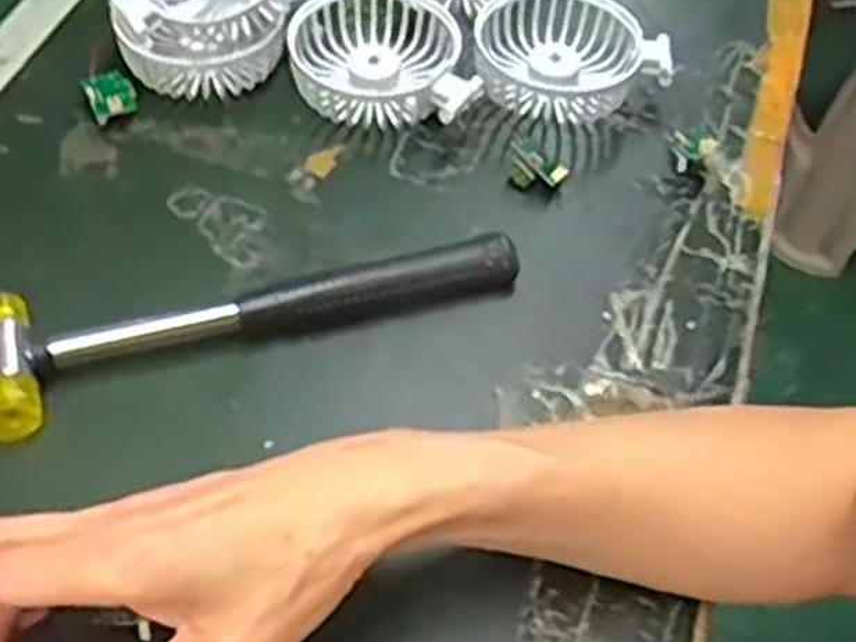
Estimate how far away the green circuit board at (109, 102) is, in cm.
55.9
